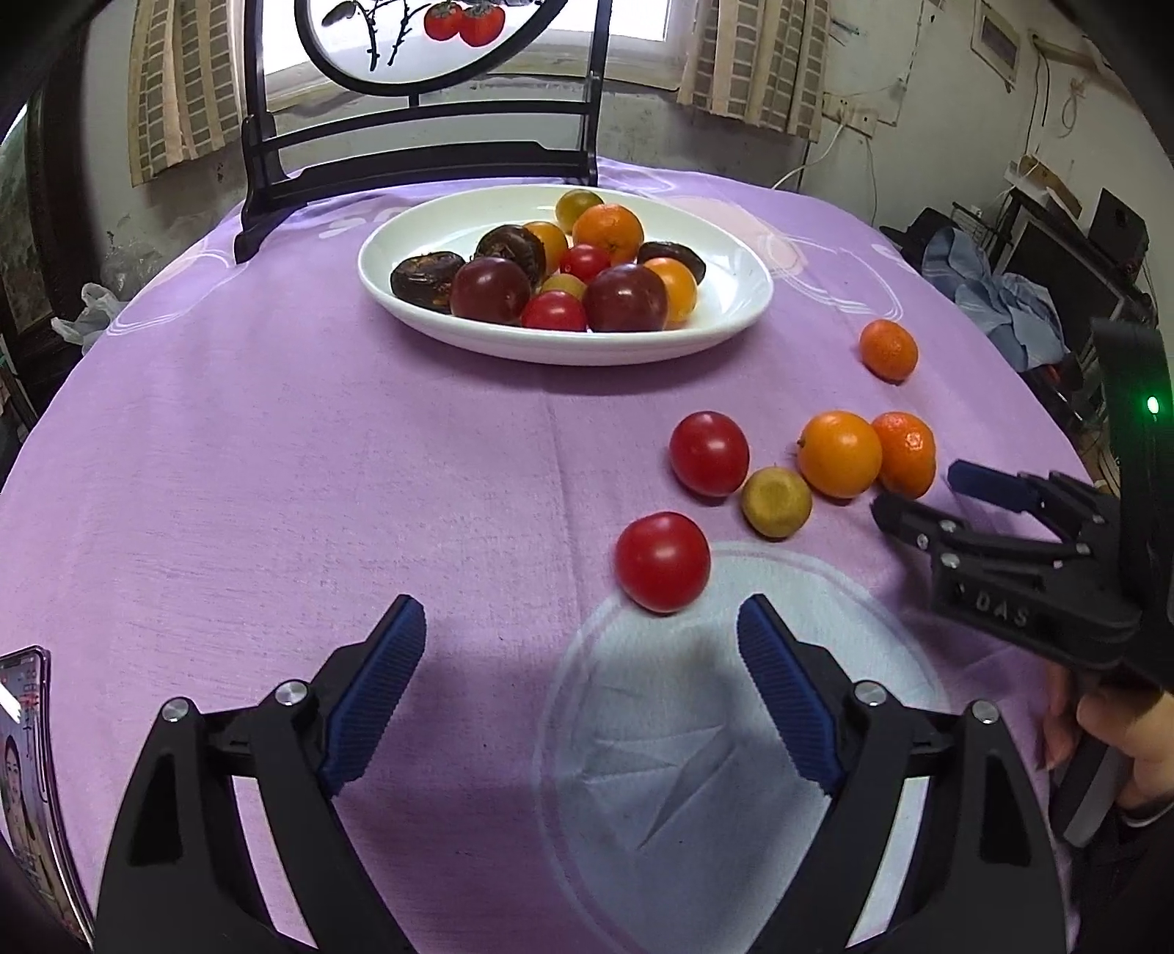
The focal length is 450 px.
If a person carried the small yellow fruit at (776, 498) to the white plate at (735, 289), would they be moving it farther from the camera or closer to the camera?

Farther.

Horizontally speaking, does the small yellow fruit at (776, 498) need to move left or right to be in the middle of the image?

Left.

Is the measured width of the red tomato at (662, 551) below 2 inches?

Yes.

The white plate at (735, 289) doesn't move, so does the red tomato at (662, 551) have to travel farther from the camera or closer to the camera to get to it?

Farther.

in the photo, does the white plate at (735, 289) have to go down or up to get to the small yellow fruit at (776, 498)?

Down.

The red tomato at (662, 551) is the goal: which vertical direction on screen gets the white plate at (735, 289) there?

Down.

